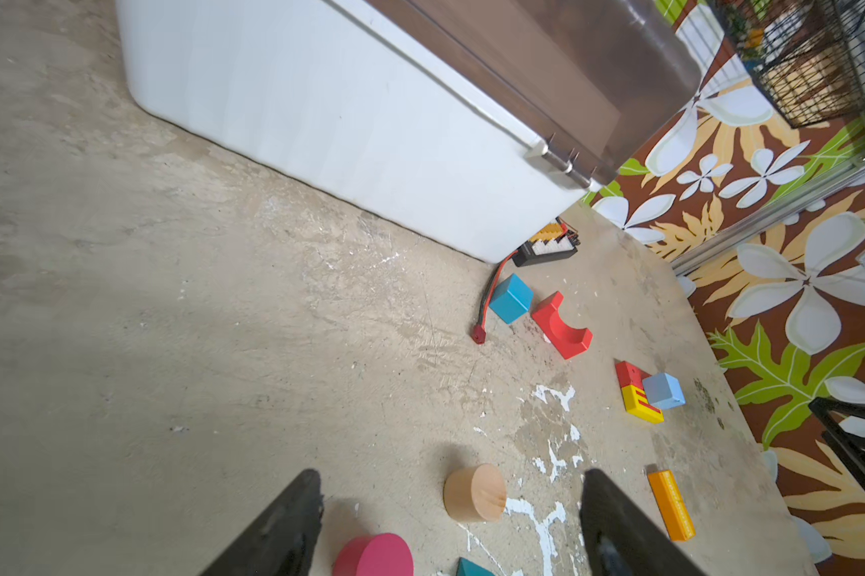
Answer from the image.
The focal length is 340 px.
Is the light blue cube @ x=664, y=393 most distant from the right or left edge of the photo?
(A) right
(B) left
B
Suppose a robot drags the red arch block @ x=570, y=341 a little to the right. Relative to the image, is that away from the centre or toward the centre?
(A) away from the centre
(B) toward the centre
A
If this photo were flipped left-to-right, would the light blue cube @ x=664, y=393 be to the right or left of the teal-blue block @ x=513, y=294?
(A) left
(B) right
A
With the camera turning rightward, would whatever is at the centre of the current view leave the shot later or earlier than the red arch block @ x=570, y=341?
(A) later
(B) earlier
B
